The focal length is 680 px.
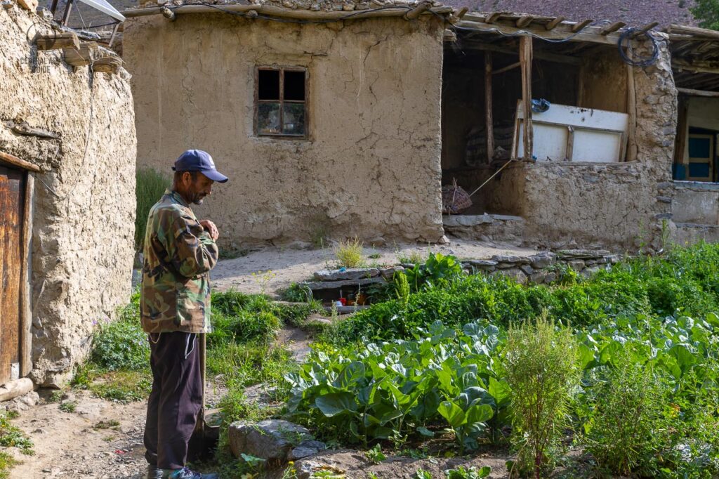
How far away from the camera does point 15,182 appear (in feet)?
16.0

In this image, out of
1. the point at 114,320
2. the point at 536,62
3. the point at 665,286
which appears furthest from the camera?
the point at 536,62

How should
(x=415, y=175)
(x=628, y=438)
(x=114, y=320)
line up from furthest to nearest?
(x=415, y=175)
(x=114, y=320)
(x=628, y=438)

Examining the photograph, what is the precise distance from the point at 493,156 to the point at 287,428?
9034 millimetres

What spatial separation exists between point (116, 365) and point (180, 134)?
4.79 meters

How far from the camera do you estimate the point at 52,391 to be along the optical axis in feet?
16.7

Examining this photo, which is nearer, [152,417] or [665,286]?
[152,417]

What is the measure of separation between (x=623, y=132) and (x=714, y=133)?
5.08 meters

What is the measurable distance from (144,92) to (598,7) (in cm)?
2439

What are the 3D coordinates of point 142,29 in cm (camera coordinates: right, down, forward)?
(-304, -295, 955)

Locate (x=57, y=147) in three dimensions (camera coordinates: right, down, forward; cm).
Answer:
(-227, -69, 512)

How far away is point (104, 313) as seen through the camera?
234 inches

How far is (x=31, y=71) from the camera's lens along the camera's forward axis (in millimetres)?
4777

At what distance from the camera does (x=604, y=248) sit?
11.2m

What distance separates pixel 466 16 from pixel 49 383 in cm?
800

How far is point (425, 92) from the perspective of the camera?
9930 millimetres

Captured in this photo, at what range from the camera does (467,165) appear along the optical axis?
1334cm

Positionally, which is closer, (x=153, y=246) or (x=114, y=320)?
(x=153, y=246)

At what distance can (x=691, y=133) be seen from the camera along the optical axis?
15.2 meters

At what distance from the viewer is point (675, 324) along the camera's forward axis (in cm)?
563

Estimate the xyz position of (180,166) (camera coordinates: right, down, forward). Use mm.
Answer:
(-968, -392, 3676)

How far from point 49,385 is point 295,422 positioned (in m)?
2.27

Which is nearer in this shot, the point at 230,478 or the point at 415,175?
the point at 230,478
